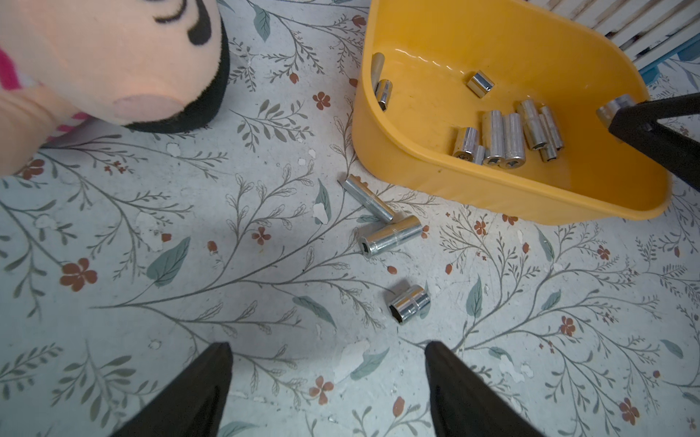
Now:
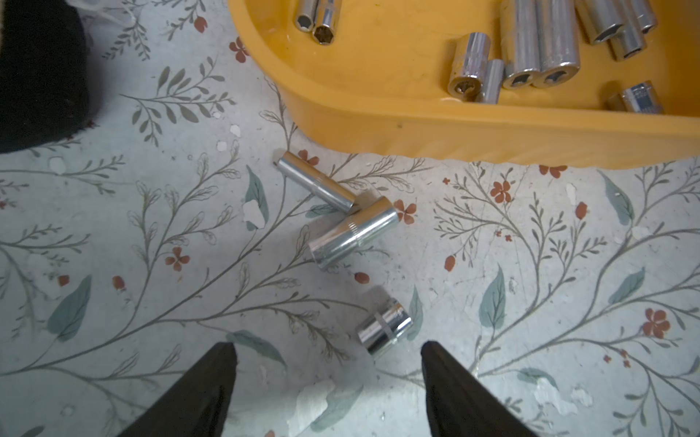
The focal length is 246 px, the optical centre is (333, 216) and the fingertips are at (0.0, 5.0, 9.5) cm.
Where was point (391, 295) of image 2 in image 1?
[411, 285]
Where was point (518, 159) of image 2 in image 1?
[491, 207]
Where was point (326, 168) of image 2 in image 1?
[372, 191]
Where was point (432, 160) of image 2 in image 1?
[440, 199]
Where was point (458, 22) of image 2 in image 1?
[457, 119]
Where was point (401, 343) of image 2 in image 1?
[416, 320]
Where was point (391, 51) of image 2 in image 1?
[419, 126]
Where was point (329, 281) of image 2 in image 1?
[370, 269]
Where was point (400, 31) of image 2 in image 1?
[425, 116]
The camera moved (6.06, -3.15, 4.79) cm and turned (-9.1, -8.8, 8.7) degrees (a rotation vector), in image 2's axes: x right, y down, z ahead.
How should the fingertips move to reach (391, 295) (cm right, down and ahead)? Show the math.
In image 1: (411, 285)
Lens distortion: small
Corrected for the turn = (411, 285) rotated by (9.1, 8.8, -8.7) degrees = (459, 232)
Shift in x = 459 - 391 = 68 px
Pixels from centre = 459 - 333 = 126 px
Depth = (focal length * move right - pixels from centre * move ahead) / shift = (246 * 6.06 - 126 * 4.79) / 68 = (1490.76 - 603.54) / 68 = 887.22 / 68 = 13.0 cm
Right of the camera: about 3.1 cm
Down from the camera: about 4.0 cm
From the fingertips = (right, down, depth) - fingertips = (3.1, 4.0, 13.0) - (0.0, 5.0, 9.5) = (3.1, -1.0, 3.5) cm
Between the fingers? no
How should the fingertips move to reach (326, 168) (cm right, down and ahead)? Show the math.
In image 1: (372, 191)
Lens distortion: small
Corrected for the turn = (372, 191) rotated by (9.1, 8.8, -8.7) degrees = (406, 140)
Shift in x = 406 - 326 = 80 px
Pixels from centre = 406 - 333 = 73 px
Depth = (focal length * move right - pixels from centre * move ahead) / shift = (246 * 6.06 - 73 * 4.79) / 80 = (1490.76 - 349.67) / 80 = 1141.09 / 80 = 14.3 cm
Right of the camera: about -0.4 cm
Down from the camera: about -2.6 cm
From the fingertips = (right, down, depth) - fingertips = (-0.4, -2.6, 14.3) - (0.0, 5.0, 9.5) = (-0.4, -7.6, 4.8) cm
Between the fingers? no
